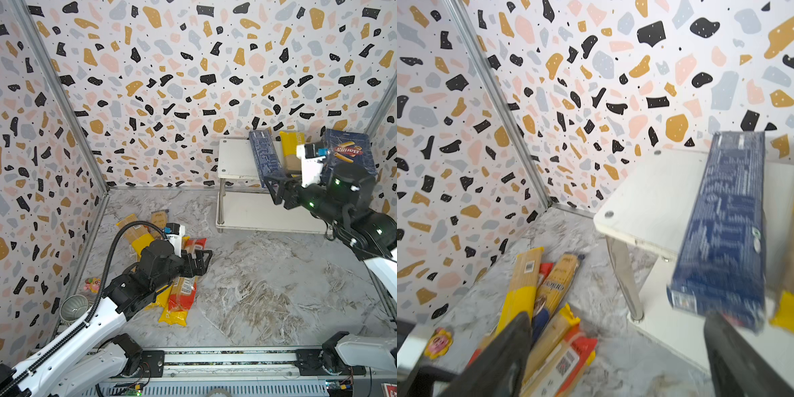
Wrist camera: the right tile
How far to go forward till I'm level with the long dark blue cardboard box @ [725, 230]? Report lengths in inches. No need to be exact. Return JSON. Answer: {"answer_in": 4}
Looking at the image, is the long dark blue cardboard box @ [725, 230] situated on the gripper's left or right? Return JSON. Answer: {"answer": "right"}
